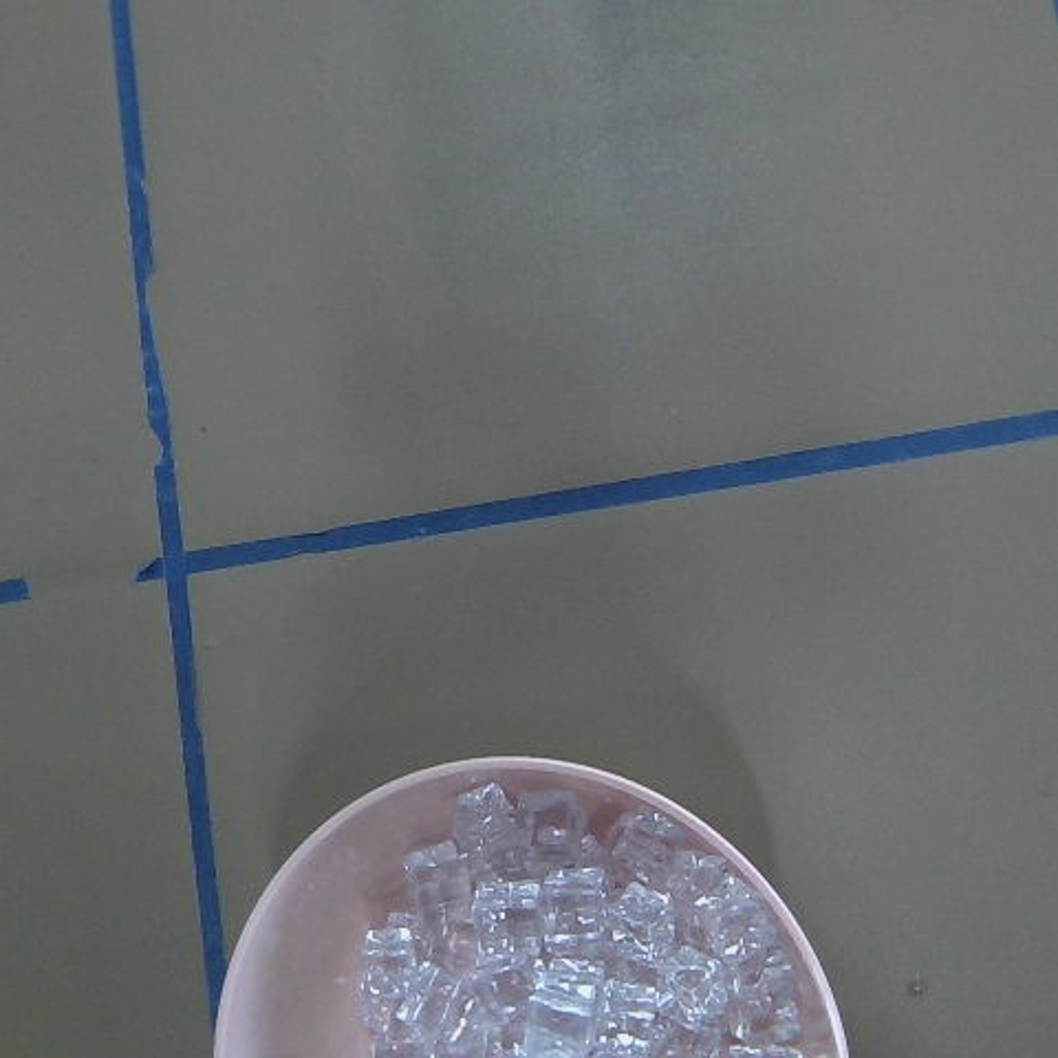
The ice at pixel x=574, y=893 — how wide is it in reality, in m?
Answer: 0.024 m
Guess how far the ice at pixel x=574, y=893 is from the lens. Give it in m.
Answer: 0.377 m
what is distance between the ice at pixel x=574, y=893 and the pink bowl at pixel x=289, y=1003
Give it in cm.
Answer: 10.9 cm
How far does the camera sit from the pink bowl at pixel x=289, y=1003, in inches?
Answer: 14.3 in
